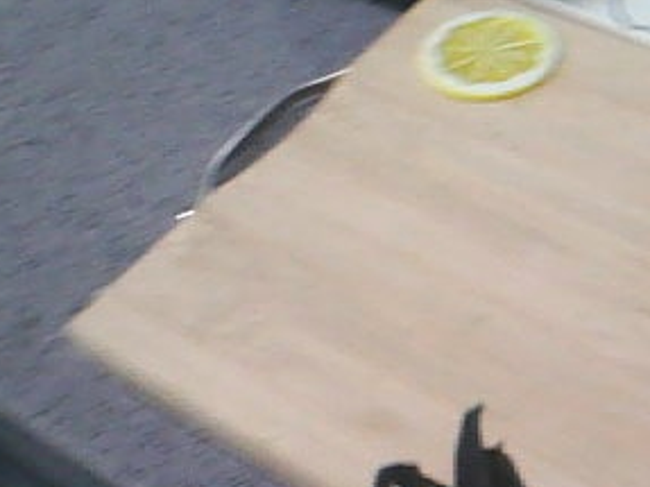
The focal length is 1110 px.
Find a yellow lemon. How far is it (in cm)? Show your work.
Pixel: (488, 53)
Endpoints: (417, 54), (560, 54)
Size in the image = 560 - 417 = 143 px
Real size ~ 6.1 cm
Distance = focal length * real size / size in the image = 1110 * 6.1 / 143 = 47.3 cm
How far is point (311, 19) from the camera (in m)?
0.531
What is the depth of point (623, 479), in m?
0.340
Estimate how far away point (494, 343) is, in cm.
37.8
